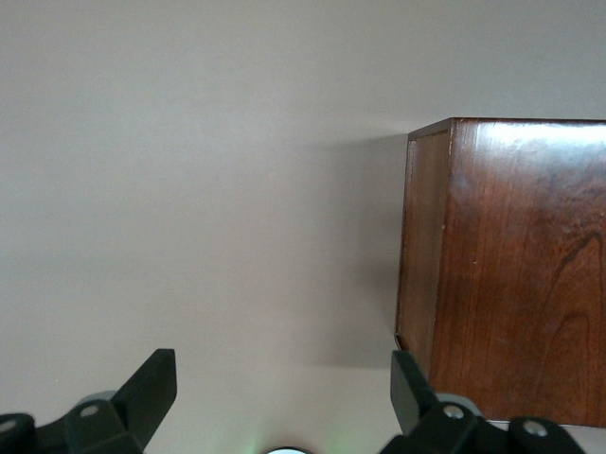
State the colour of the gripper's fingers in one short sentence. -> The gripper's fingers are black.
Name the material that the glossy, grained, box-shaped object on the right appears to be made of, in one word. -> Wood
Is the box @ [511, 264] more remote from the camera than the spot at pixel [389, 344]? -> No.
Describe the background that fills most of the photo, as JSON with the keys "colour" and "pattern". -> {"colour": "light grey-beige", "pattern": "plain"}
